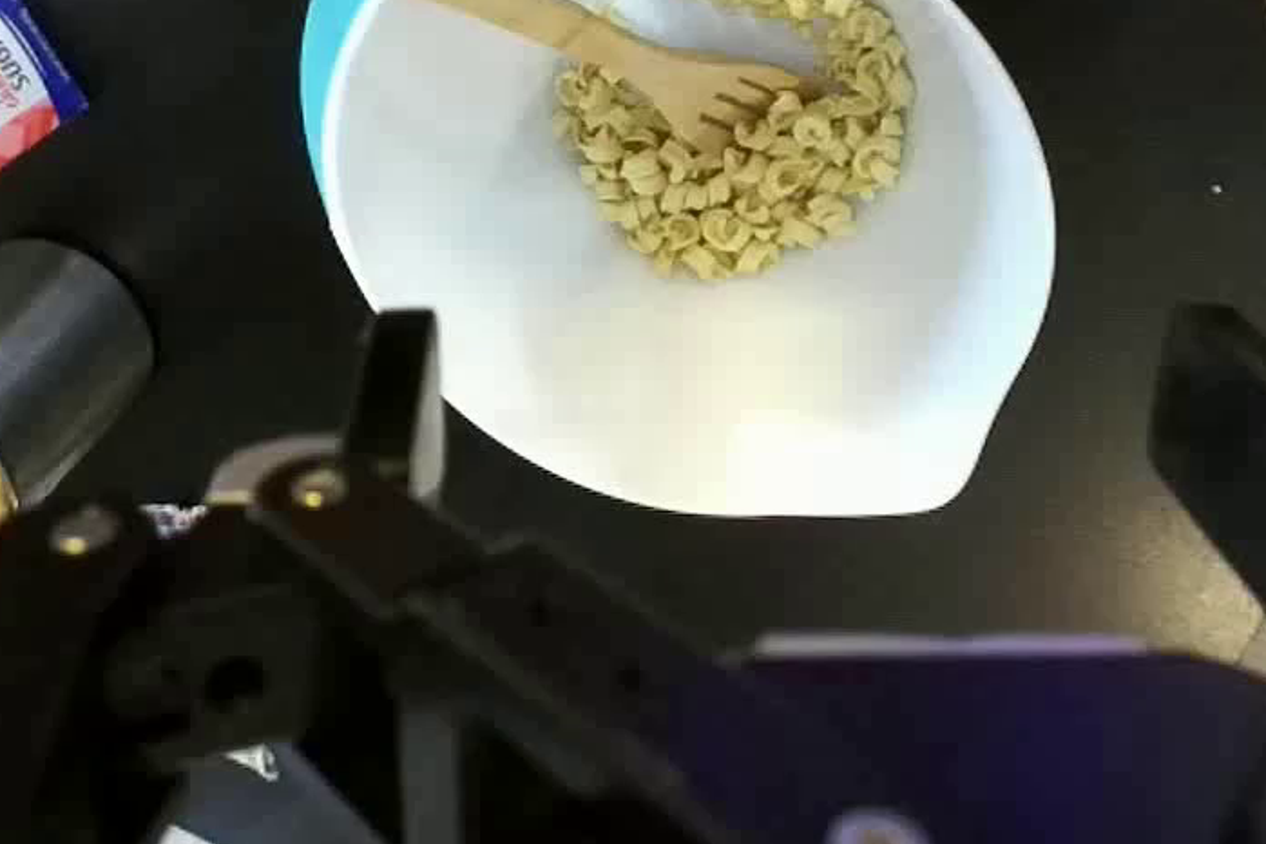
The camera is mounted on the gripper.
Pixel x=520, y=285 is 7.8 centimetres above the work surface.
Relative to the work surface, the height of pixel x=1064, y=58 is 0.0 centimetres.
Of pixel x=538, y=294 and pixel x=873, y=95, pixel x=873, y=95 is lower.
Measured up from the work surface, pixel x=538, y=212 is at 5.3 centimetres.
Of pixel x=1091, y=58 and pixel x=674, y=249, pixel x=674, y=249 is higher.
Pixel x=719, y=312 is 5.1 centimetres above the work surface.
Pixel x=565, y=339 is 8.7 centimetres above the work surface.
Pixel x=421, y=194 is 11.2 centimetres above the work surface.
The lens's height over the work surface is 60.2 centimetres.
